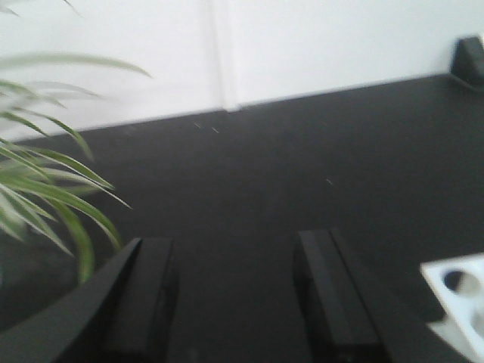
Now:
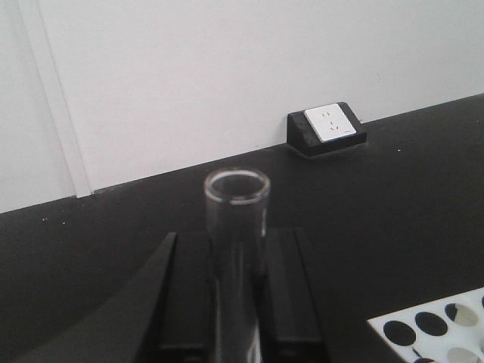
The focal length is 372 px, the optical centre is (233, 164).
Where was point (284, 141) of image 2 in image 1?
[446, 70]
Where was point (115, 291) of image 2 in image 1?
[265, 194]
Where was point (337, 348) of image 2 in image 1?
on the gripper
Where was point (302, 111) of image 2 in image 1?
[476, 35]
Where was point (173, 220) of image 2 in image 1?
[318, 139]
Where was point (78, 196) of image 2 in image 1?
[227, 109]
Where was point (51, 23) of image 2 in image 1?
out of view
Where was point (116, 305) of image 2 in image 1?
on the gripper
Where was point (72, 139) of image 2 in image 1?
[227, 52]
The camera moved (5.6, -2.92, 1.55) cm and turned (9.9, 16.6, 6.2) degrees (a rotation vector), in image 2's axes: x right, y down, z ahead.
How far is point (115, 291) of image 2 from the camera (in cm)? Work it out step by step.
Same point in image 1: (265, 194)
Lens distortion: small
With the camera's turn undone = (265, 194) rotated by (-9.9, -16.6, -6.2) degrees = (162, 264)
Parallax in x = 162 − 115 = 47 px
Pixels from centre = 162 − 233 = -71 px
Depth = (focal length × move right − pixels from centre × move ahead) / parallax = (372 × 5.6 − (-71) × 1.55) / 47 = (2083.2 − (-110.05)) / 47 = 2193.25 / 47 = 46.7 cm
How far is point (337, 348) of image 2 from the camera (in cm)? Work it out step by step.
Same point in image 1: it moves with the camera, so can't triangulate
Depth by eye ≈ 6.8 cm
